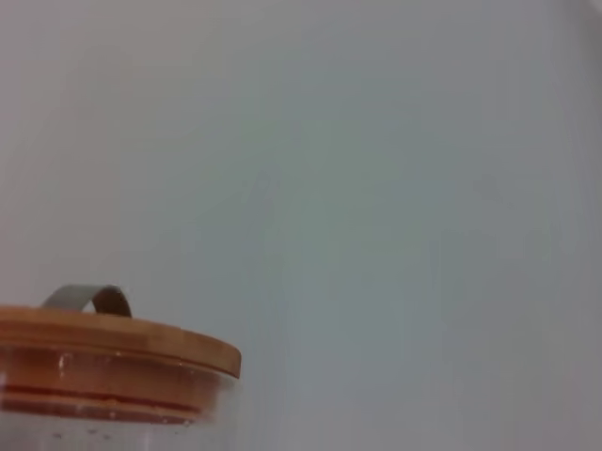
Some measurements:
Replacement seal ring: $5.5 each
[request] For this image, is the camera closer to the surface at [157, 267] or not, when compared with the metal loop handle seen at [88, 299]? Answer yes or no.
[reply] no
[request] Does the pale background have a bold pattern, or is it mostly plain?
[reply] It's mostly plain, with just soft, blurry shading.
[request] Relative to the surface at [98, 403], how far back does the surface at [296, 248] sit?
[reply] 218 millimeters
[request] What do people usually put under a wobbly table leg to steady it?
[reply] Folded paper or cardboard
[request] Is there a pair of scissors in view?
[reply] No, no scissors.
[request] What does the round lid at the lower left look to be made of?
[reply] Its top looks like wood.
[request] What's the z-distance of the surface at [223, 368] from the camera?
[reply] 278 millimeters
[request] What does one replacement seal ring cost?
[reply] One replacement seal ring costs $5.5.
[request] I'd like the distance from the camera to the surface at [343, 267].
[reply] 459 millimeters
